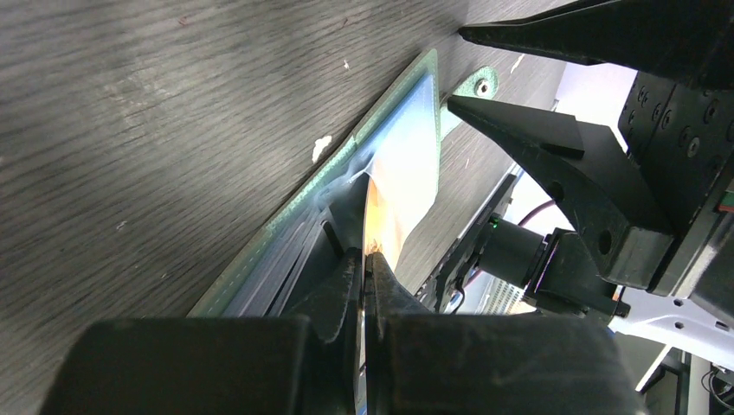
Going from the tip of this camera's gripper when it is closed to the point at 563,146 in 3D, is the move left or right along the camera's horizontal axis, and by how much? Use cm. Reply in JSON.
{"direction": "right", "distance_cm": 7.7}

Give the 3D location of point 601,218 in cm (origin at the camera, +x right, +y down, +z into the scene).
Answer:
(7.5, 0.3, 11.9)

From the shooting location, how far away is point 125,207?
0.249ft

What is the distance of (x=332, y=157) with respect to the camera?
128mm

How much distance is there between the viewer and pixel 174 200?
0.09 metres

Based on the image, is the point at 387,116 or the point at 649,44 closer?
the point at 649,44

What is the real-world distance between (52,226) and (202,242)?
34 mm

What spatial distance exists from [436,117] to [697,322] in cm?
29.6

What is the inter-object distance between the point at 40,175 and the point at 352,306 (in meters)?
0.06

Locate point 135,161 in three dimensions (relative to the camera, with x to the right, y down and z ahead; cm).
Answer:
(-4.6, -1.0, 7.4)

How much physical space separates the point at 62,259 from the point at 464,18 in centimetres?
17.9

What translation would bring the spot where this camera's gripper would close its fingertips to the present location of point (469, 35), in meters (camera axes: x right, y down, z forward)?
(0.050, -0.098, 0.021)

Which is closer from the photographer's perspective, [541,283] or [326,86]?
[326,86]

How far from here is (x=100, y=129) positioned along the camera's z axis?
0.07 m

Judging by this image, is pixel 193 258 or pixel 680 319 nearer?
pixel 193 258

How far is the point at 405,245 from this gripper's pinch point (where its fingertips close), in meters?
0.09

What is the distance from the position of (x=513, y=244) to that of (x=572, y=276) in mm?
64

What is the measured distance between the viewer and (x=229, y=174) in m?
0.10

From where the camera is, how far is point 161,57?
7.0cm

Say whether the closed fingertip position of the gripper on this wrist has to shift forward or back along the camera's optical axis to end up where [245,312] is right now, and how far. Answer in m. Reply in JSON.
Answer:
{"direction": "back", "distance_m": 0.030}

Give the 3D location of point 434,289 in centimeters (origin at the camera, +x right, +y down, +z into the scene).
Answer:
(6.5, 7.6, 35.9)

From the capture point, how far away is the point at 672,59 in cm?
9.3

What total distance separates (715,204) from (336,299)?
0.324 feet

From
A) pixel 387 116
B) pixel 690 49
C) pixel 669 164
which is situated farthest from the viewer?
pixel 387 116

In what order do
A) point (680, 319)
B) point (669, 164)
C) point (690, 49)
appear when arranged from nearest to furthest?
1. point (690, 49)
2. point (669, 164)
3. point (680, 319)

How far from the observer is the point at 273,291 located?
127 millimetres

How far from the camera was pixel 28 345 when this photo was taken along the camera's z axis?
71mm
